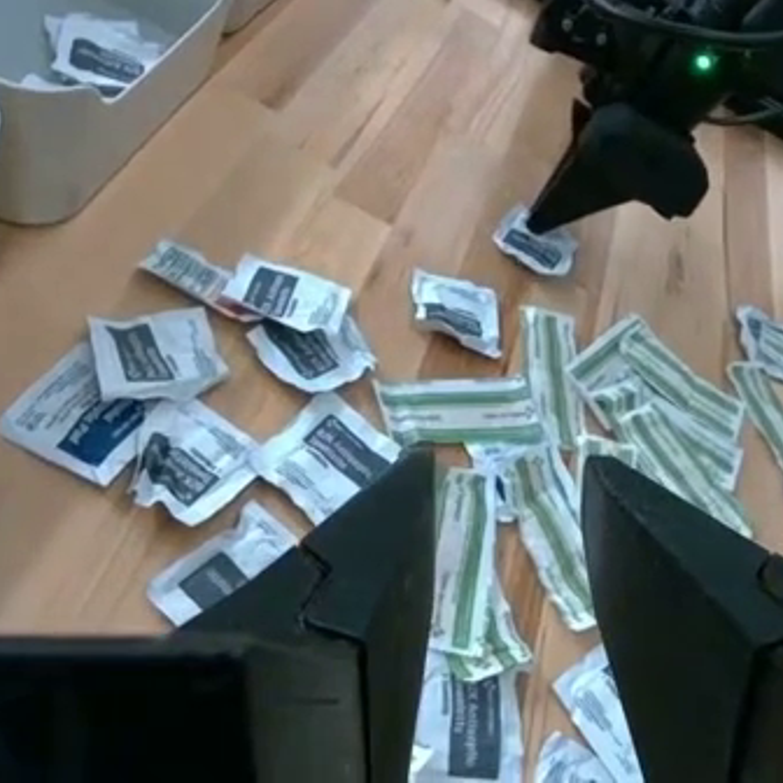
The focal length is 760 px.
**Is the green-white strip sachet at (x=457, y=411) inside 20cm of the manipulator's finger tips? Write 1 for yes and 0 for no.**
0

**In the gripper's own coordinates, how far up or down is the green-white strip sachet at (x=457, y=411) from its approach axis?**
down: 8.8cm

